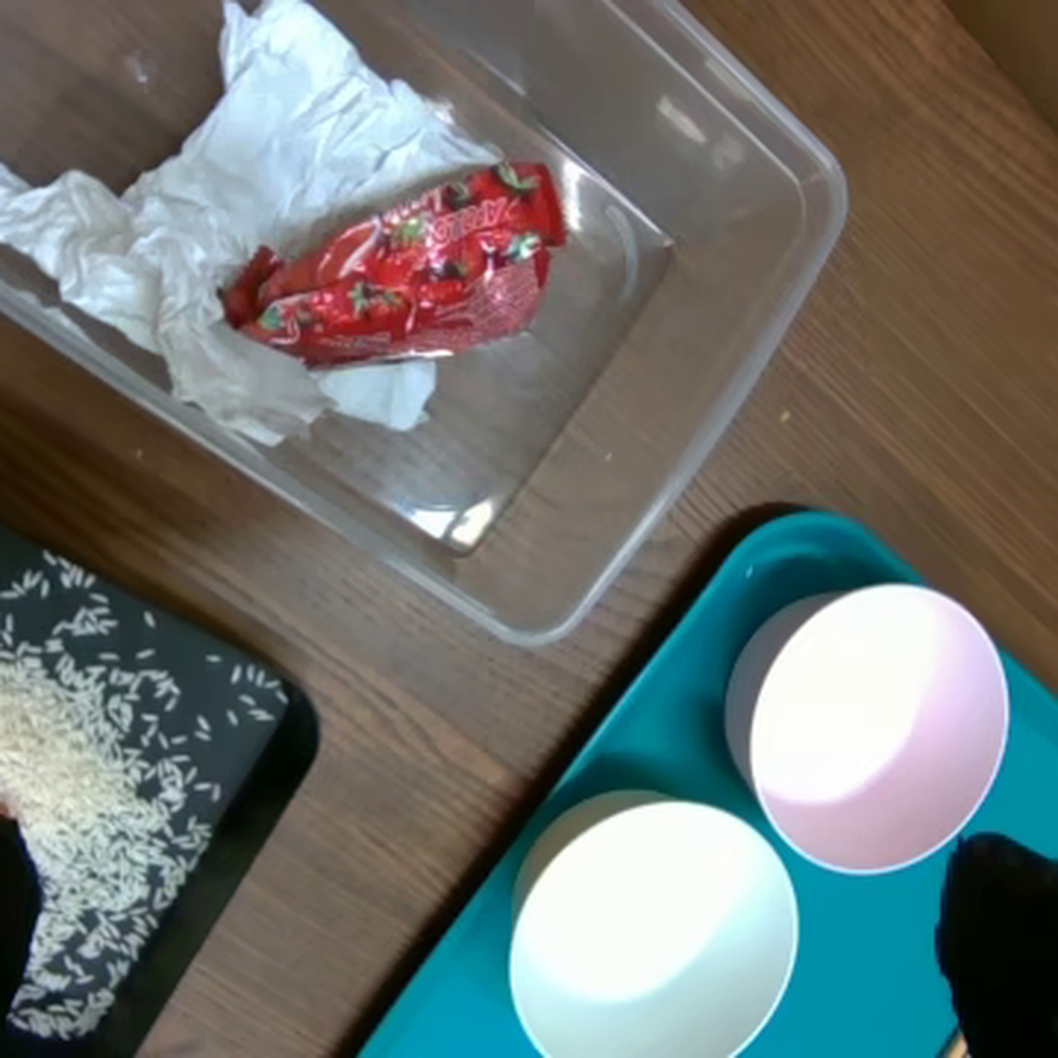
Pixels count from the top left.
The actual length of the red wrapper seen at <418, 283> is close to 11 centimetres.
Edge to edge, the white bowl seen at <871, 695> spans 12 centimetres.
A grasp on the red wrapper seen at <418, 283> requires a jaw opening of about 5 centimetres.
